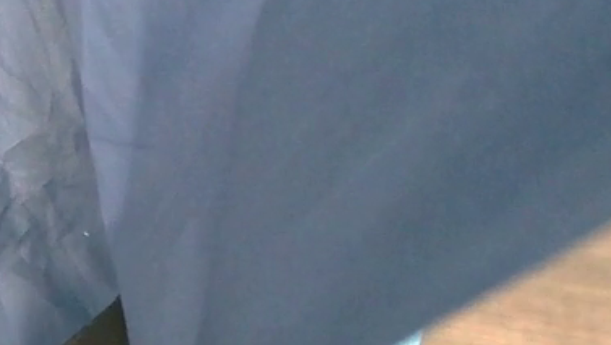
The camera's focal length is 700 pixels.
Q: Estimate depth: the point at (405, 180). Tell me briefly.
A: The point at (405, 180) is at a depth of 132 mm.
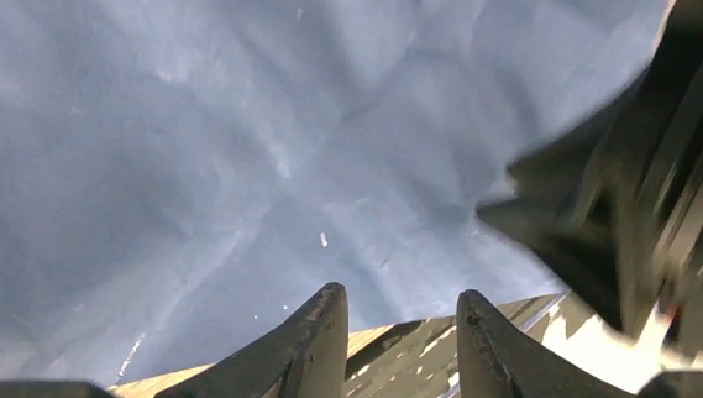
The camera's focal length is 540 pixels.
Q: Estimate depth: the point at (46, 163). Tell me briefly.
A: The point at (46, 163) is at a depth of 160 mm.
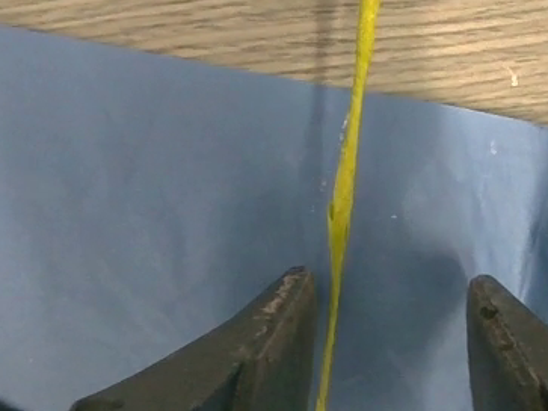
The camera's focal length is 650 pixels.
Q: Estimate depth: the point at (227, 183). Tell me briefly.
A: The point at (227, 183) is at a depth of 143 mm.
